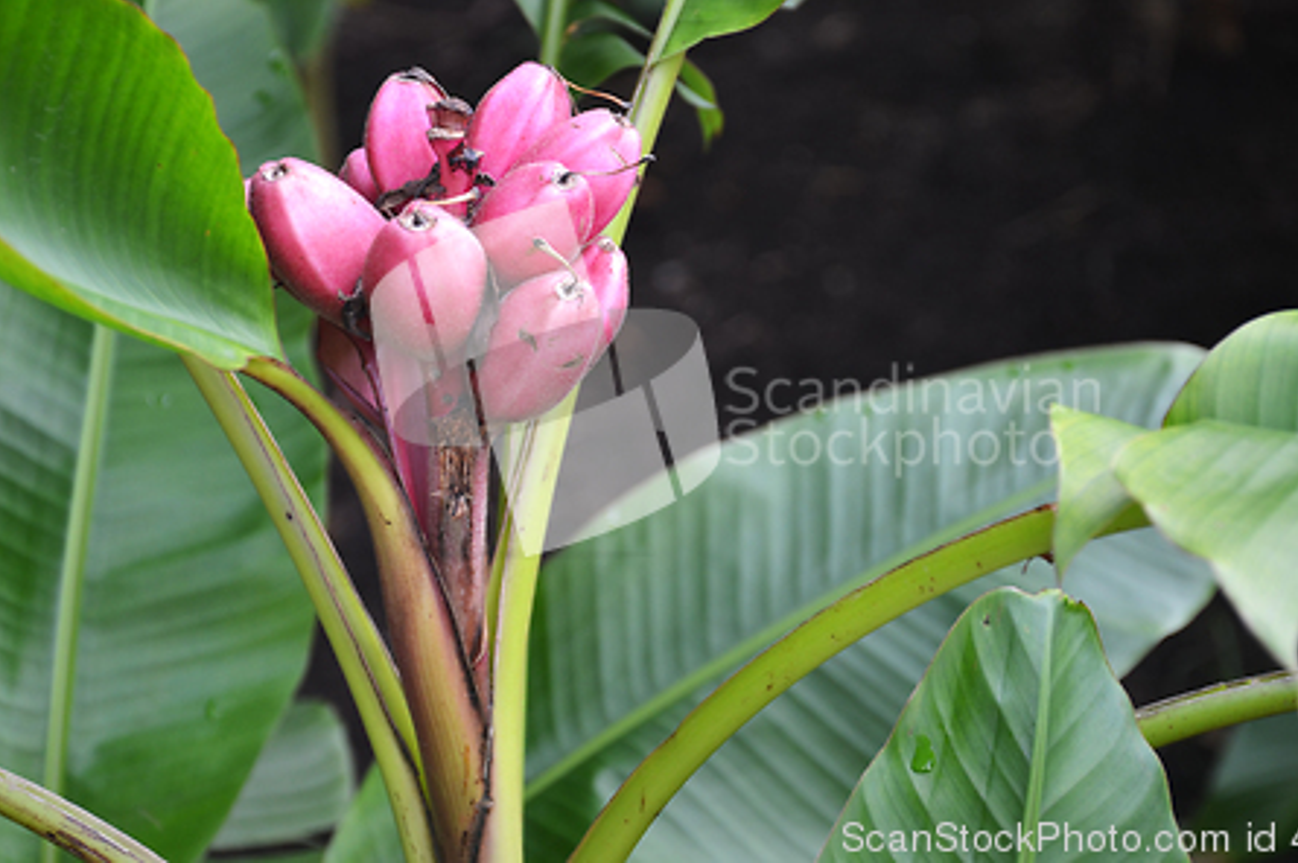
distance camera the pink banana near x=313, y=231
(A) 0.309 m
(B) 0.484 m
(B)

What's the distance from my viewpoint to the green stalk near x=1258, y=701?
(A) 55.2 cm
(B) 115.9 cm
(A)

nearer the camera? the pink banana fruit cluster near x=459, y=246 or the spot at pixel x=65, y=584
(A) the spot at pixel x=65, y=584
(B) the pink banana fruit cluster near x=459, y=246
(B)

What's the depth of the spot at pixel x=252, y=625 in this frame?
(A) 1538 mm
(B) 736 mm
(B)

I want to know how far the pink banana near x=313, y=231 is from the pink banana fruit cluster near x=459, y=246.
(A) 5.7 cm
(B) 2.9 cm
(A)

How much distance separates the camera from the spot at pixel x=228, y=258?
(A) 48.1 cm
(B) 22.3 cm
(A)

